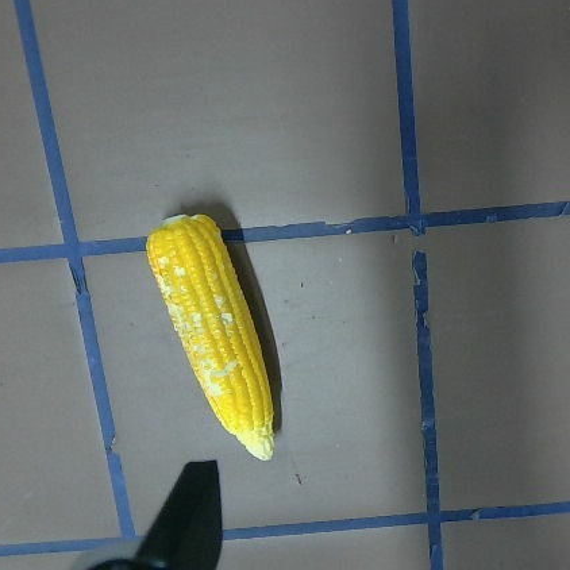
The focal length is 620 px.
how much distance between gripper fingers and the corn at 212,332
Measure in centimetres. A rough figure will do. Digits only. 28
